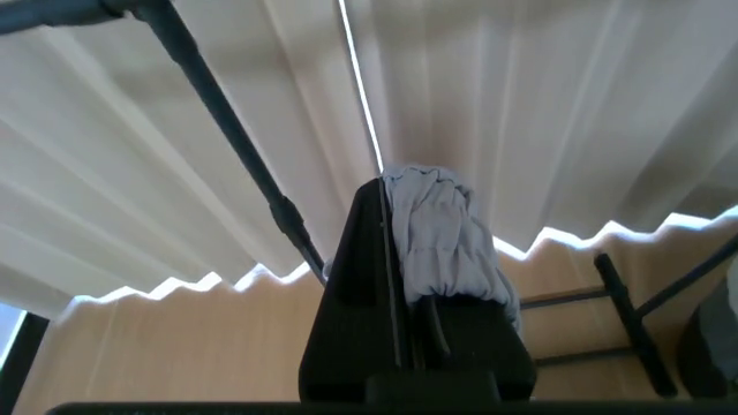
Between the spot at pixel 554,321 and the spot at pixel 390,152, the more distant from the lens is the spot at pixel 554,321.
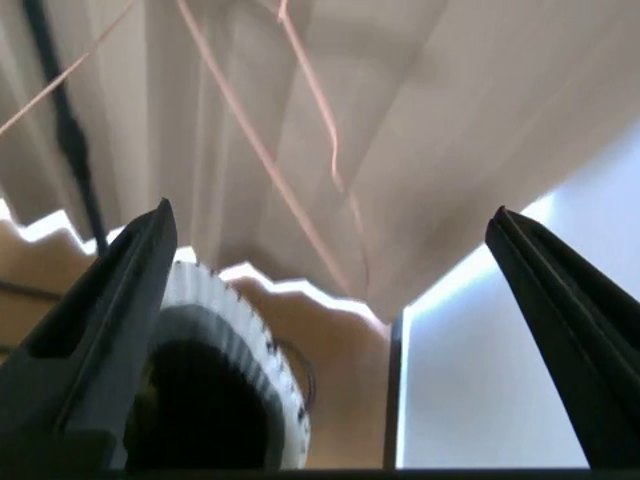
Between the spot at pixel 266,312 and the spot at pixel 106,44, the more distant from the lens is the spot at pixel 266,312.
